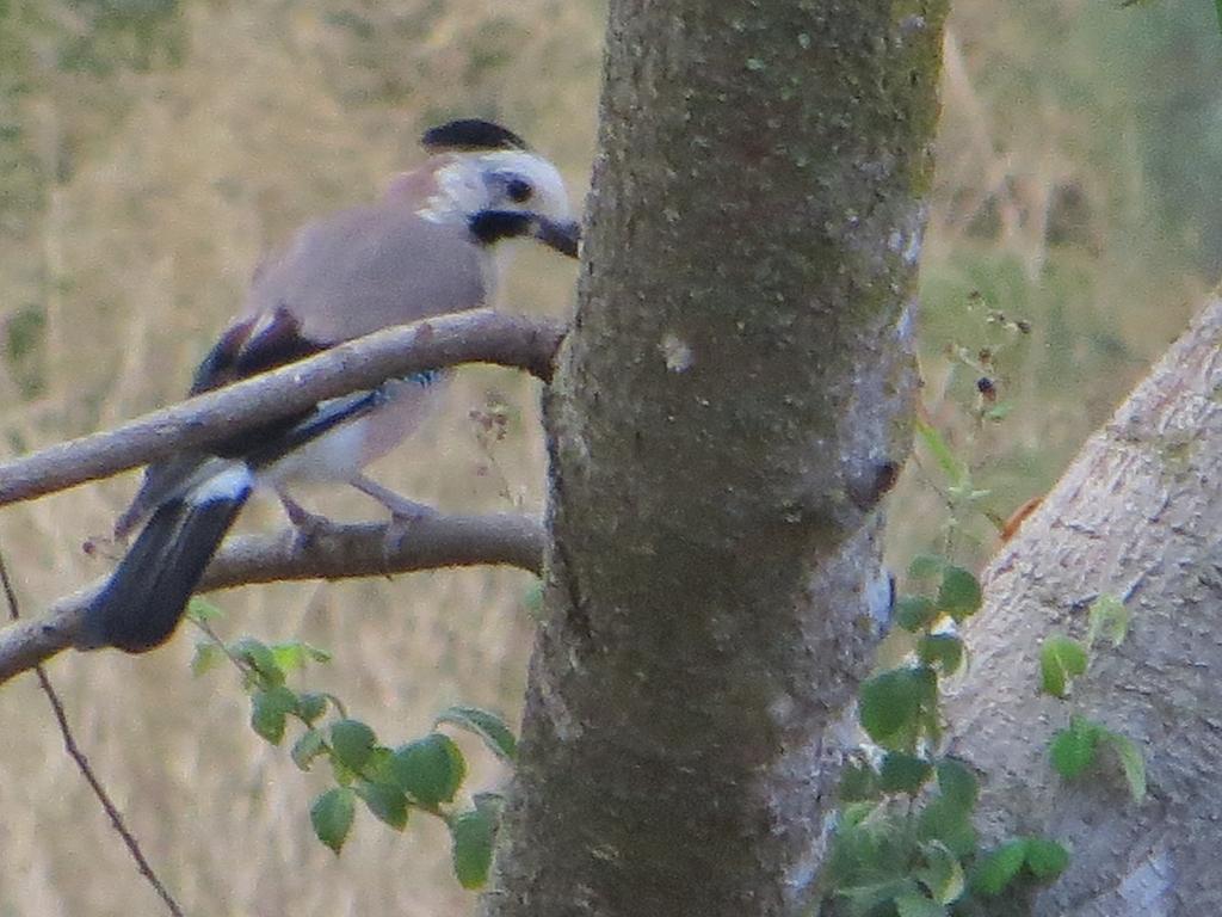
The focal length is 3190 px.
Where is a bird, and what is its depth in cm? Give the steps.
Pixel: (318, 317)
Opposite edges: (84, 647), (519, 137)
Apparent span = √((519 − 84)² + (647 − 137)²) = 670 px
True span ≈ 27.0 cm
Depth = focal length × true span / apparent span = 3190 × 27.0 / 670 = 128.6 cm
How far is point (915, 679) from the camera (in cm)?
80.6
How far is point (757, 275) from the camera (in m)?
0.710
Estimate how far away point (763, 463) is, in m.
0.722
